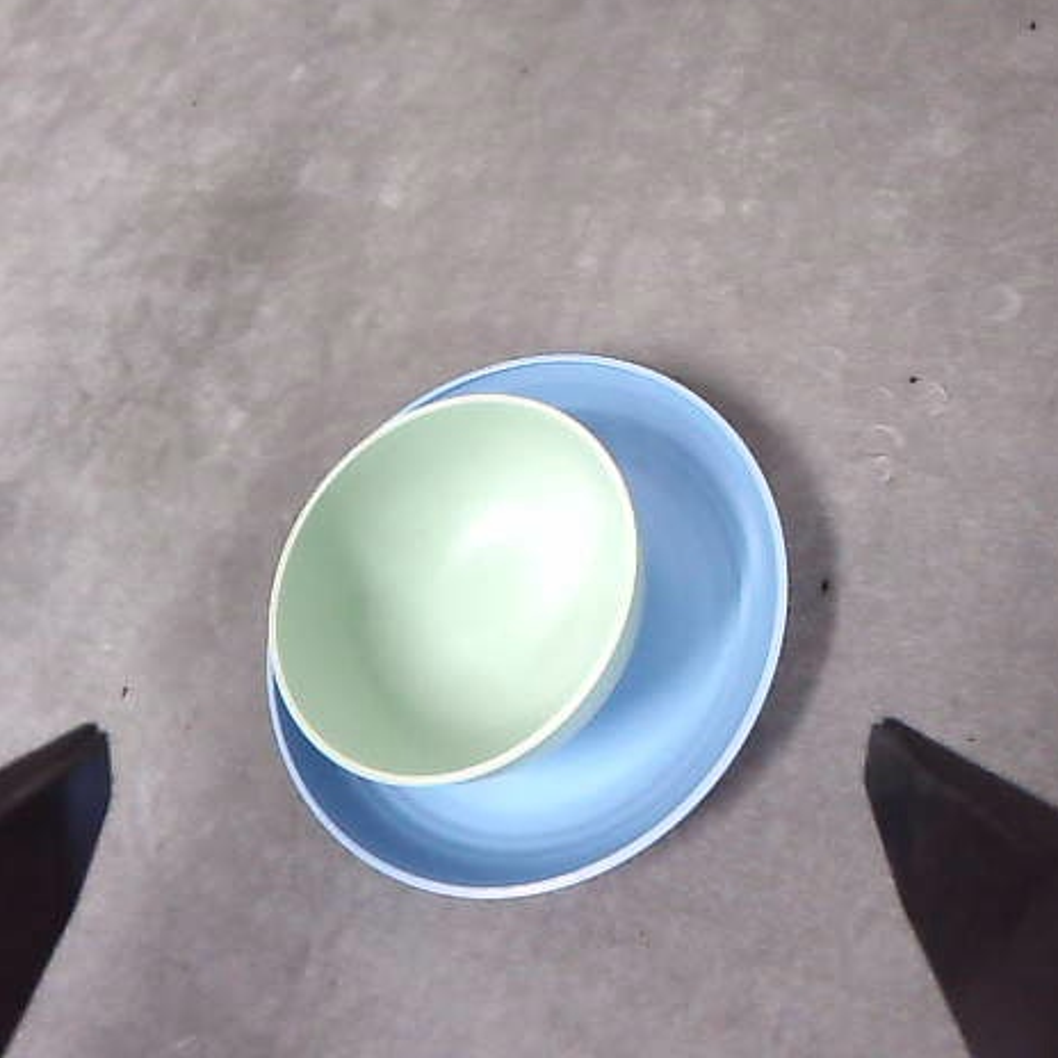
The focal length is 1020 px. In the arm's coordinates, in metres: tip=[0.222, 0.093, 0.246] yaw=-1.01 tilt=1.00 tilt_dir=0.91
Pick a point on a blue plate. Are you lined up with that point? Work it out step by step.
Blue plate: pixel (543, 824)
Where the gripper would land if lowered vertically: (855, 978)
Gap right in the image: about -0.088 m
Gap up in the image: about 0.048 m
Image right, in the arm's axes = (cos(yaw), sin(yaw)) = (cos(-1.01), sin(-1.01)) = (0.532, -0.847)
Image up, in the arm's axes = (-sin(yaw), cos(yaw)) = (0.847, 0.532)
Move = gap right * image right + gap up * image up = -0.088 * (0.532, -0.847) + 0.048 * (0.847, 0.532) = (-0.006, 0.100) m
Target = tip + move = (0.222, 0.093) + (-0.006, 0.100) = (0.216, 0.193) m
Length of the move = sqrt((-0.006)^2 + 0.100^2) = 0.100 m
Lined up (within 0.02 m)? 0.100 >= 0.02, so no
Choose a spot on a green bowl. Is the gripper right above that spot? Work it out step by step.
Green bowl: pixel (457, 589)
Where the gripper would land if lowered vertically: (855, 978)
Gap right in the image: about -0.116 m
Gap up in the image: about 0.137 m
Image right, in the arm's axes = (cos(yaw), sin(yaw)) = (cos(-1.01), sin(-1.01)) = (0.532, -0.847)
Image up, in the arm's axes = (-sin(yaw), cos(yaw)) = (0.847, 0.532)
Move = gap right * image right + gap up * image up = -0.116 * (0.532, -0.847) + 0.137 * (0.847, 0.532) = (0.054, 0.171) m
Target = tip + move = (0.222, 0.093) + (0.054, 0.171) = (0.276, 0.264) m
Length of the move = sqrt(0.054^2 + 0.171^2) = 0.179 m
Lined up (within 0.02 m)? 0.179 >= 0.02, so no
